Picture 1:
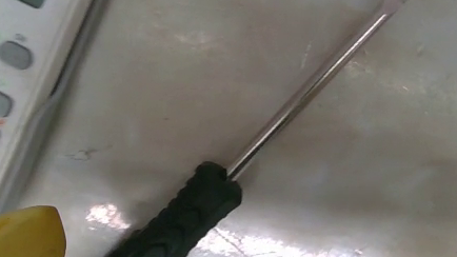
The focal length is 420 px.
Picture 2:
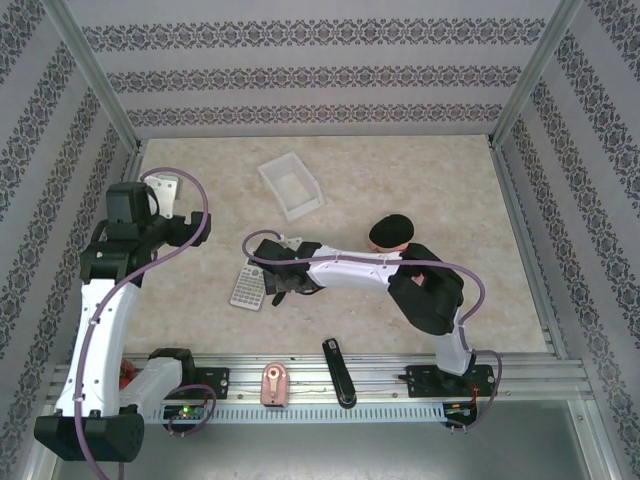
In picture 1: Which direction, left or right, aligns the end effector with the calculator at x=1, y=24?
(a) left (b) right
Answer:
a
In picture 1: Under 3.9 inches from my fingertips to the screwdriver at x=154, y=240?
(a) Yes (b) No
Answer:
a
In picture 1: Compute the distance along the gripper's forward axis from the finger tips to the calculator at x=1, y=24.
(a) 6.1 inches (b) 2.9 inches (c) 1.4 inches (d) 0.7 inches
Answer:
c
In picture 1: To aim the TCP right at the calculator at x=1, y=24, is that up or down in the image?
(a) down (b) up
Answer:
b
